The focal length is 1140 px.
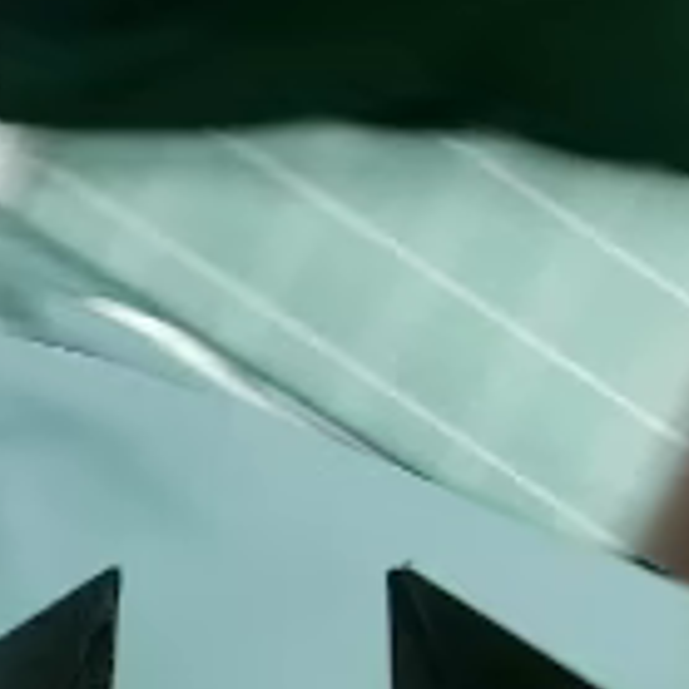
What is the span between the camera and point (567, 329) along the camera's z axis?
0.500m

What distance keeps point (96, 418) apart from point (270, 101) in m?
0.149

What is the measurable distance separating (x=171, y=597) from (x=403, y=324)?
0.150m

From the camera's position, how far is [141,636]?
0.457 m

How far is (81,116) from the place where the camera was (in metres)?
0.450

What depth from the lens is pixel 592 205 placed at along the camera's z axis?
1.657 feet

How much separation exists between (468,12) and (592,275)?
124 millimetres

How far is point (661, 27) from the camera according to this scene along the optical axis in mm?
488

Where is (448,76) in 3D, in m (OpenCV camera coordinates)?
(0.043, -0.111, 0.481)

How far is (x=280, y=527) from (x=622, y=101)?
0.230m

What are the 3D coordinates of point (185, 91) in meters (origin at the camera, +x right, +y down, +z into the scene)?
(-0.064, -0.102, 0.460)

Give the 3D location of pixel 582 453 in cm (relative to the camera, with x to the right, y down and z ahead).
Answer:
(10.2, 4.7, 49.8)

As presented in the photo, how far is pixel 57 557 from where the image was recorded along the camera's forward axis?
0.451 meters

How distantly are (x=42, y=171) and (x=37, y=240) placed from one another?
0.094ft

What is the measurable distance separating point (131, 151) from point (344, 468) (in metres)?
0.159

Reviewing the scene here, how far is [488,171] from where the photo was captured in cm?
49.7

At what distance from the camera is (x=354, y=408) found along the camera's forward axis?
18.99 inches

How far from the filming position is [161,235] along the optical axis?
46.9 centimetres
